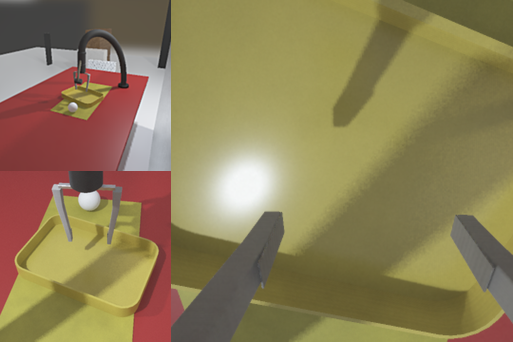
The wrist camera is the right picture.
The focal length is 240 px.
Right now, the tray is 59 mm from the gripper tips.
